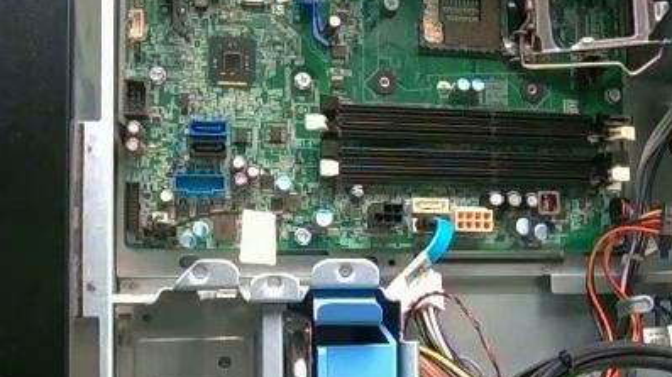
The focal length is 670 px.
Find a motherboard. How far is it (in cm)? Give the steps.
Position in the image: (341, 70)
Opposite edges: (124, 49), (615, 49)
Size in pixels = 615 - 124 = 491 px
Physical size: about 23.2 cm
Distance from the camera = focal length * physical size / size in pixels = 670 * 23.2 / 491 = 31.7 cm
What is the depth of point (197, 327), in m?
0.31
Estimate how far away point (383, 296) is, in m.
0.17
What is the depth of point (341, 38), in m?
0.32
